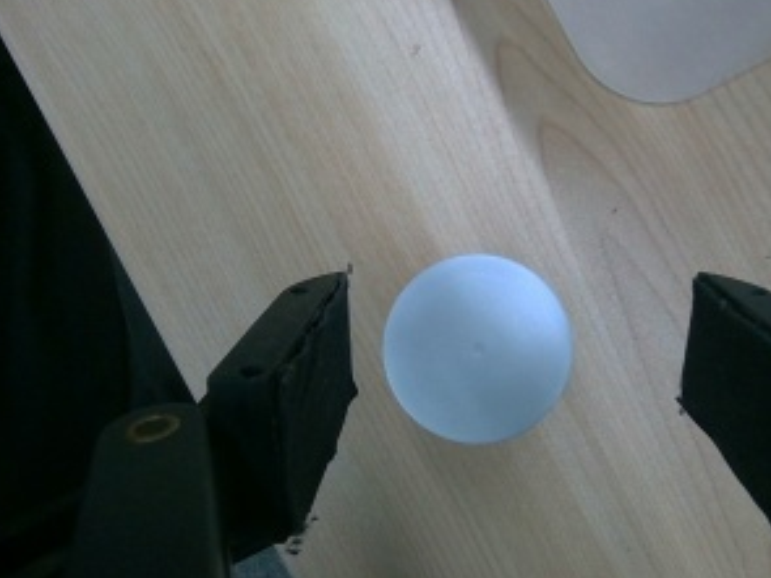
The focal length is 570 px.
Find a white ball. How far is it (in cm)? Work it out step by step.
Position in the image: (476, 346)
Edges: (478, 255), (478, 443)
Size in the image = 443 - 255 = 188 px
True size ≈ 4.0 cm
Depth = focal length · true size / size in the image = 570 · 4.0 / 188 = 12.1 cm
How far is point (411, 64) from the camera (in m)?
0.174
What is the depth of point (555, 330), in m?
0.121
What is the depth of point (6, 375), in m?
0.233
